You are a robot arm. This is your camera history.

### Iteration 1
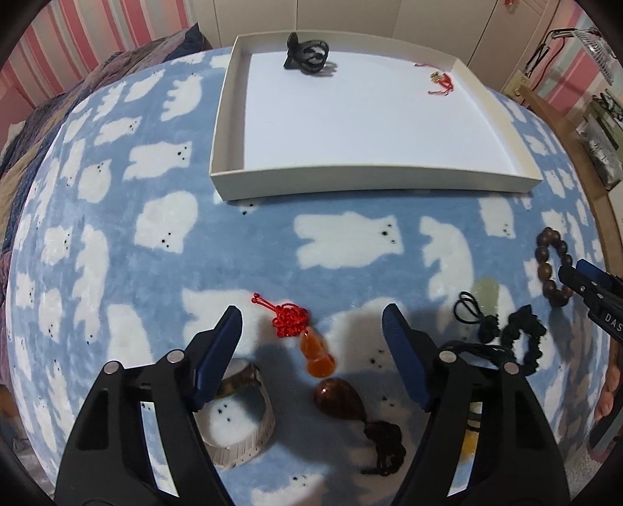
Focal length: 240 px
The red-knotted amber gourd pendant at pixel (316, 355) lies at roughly 134 mm from the camera.
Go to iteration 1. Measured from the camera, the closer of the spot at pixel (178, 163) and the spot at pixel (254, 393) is the spot at pixel (254, 393).

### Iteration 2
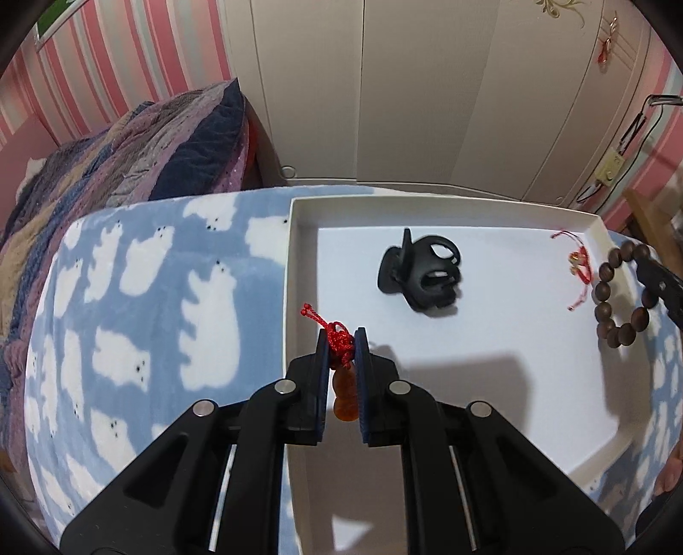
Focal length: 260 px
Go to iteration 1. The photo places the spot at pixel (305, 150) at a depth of 184 mm.

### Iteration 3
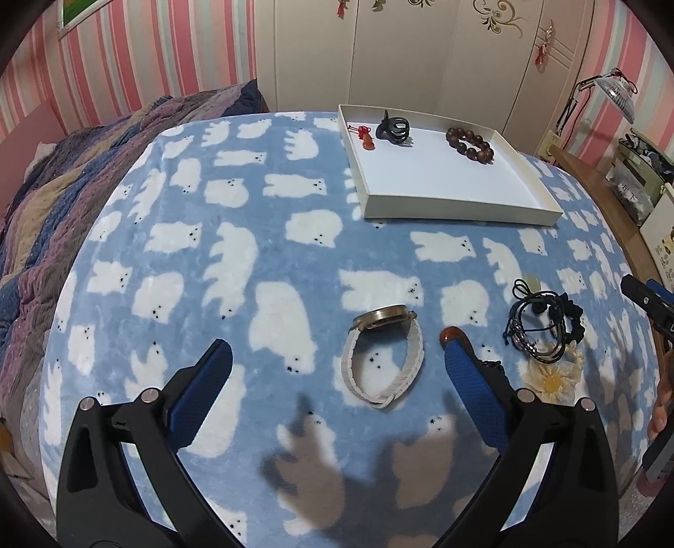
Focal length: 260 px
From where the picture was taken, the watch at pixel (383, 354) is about 198 mm away.
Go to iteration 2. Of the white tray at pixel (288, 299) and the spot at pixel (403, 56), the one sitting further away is the spot at pixel (403, 56).
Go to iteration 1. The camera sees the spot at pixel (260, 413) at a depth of 124 mm.

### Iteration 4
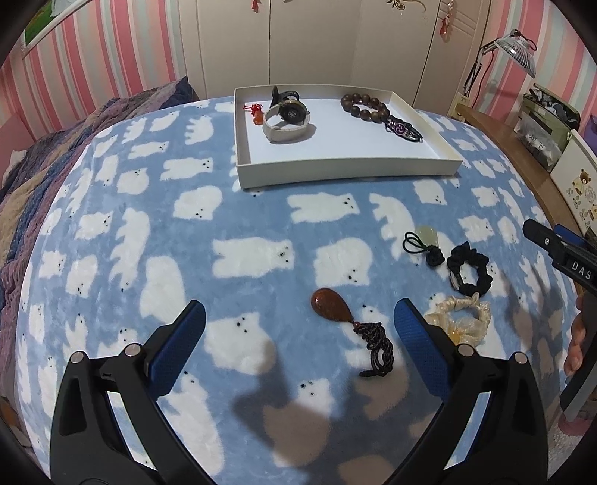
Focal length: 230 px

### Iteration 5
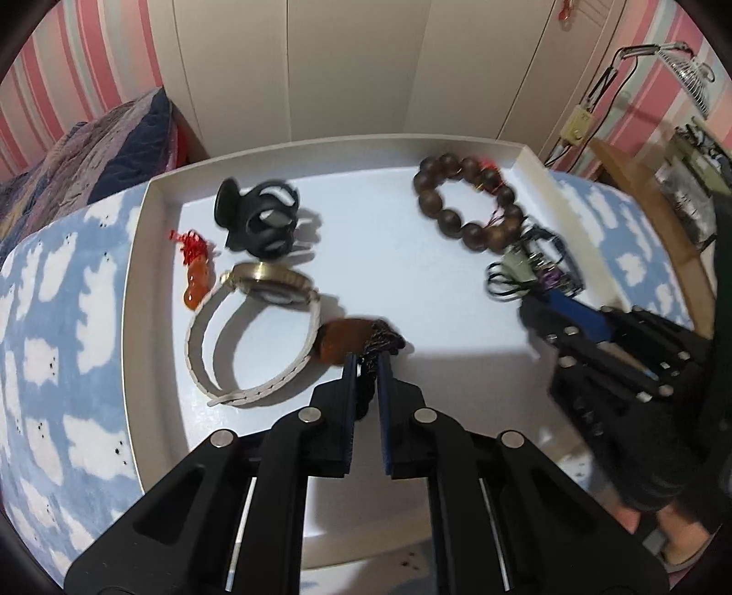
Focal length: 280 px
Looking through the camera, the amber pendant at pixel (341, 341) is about 141 mm away.
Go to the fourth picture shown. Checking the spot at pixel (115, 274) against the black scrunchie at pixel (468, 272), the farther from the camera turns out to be the black scrunchie at pixel (468, 272).
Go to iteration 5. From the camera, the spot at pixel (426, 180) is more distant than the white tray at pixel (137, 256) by 66 mm.
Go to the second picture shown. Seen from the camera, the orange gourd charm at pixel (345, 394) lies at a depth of 109 mm.
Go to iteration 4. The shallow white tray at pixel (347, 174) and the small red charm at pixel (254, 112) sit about 200 mm from each other.
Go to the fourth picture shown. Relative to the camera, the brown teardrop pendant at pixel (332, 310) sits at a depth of 182 mm.
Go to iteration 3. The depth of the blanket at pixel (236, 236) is 247 mm.
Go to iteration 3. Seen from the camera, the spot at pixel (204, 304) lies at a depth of 206 mm.
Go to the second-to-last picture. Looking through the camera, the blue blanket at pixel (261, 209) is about 239 mm away.
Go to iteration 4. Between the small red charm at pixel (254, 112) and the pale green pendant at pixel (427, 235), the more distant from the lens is the small red charm.
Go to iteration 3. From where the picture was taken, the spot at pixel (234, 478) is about 134 mm away.
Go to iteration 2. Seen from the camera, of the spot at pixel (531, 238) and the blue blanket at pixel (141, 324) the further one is the spot at pixel (531, 238).
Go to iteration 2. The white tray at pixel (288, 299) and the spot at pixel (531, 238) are 224 mm apart.
